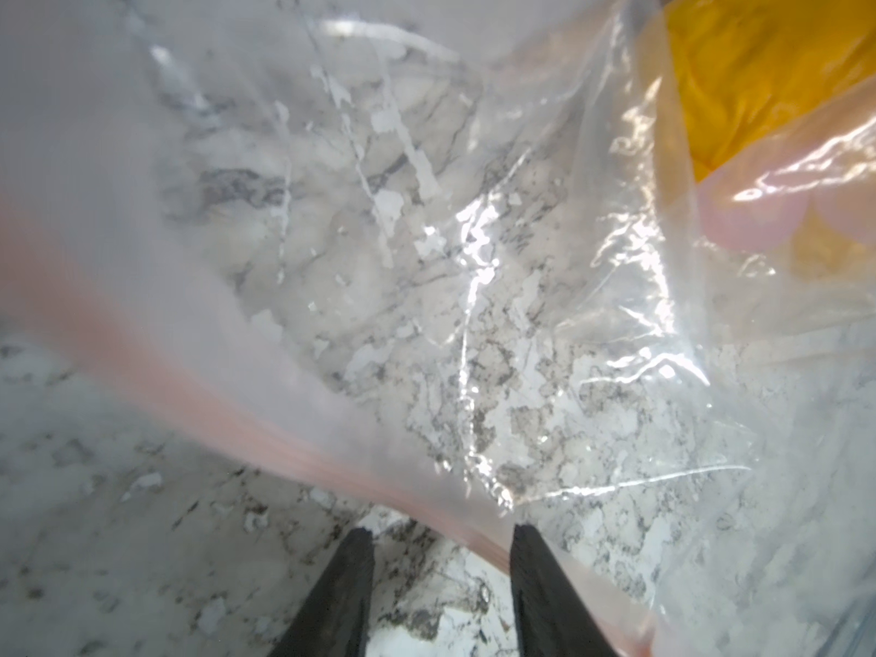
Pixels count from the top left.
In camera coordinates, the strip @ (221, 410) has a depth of 3.3in.
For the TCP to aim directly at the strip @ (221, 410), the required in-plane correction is 1.9in left and 1.4in up.
